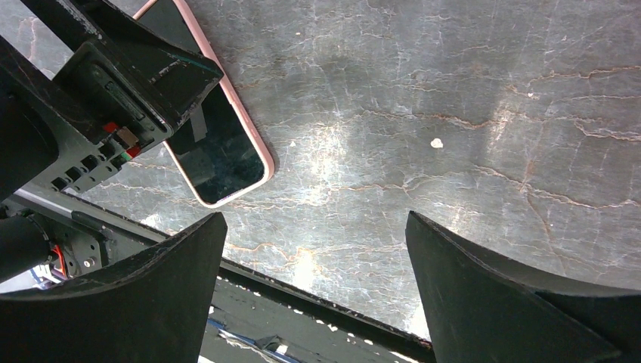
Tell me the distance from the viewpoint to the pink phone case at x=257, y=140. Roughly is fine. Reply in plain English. Around 9 inches.
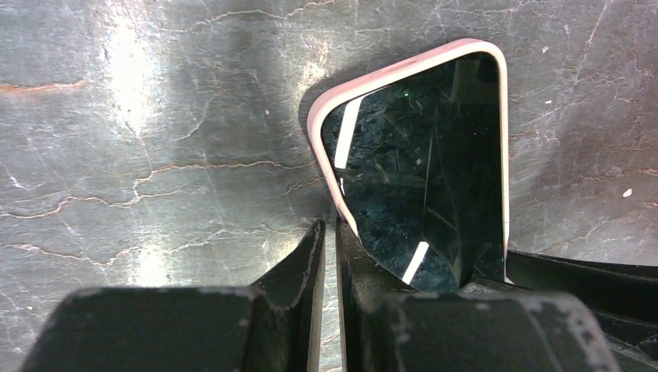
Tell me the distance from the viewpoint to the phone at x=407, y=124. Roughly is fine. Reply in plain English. Around 5 inches.
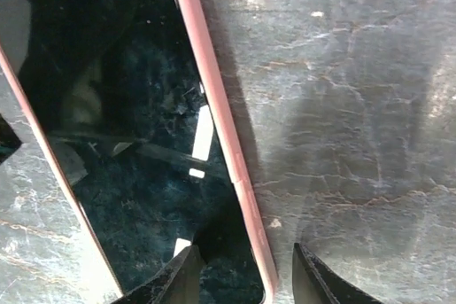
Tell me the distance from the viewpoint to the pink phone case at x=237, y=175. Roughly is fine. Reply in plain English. Around 5 inches.
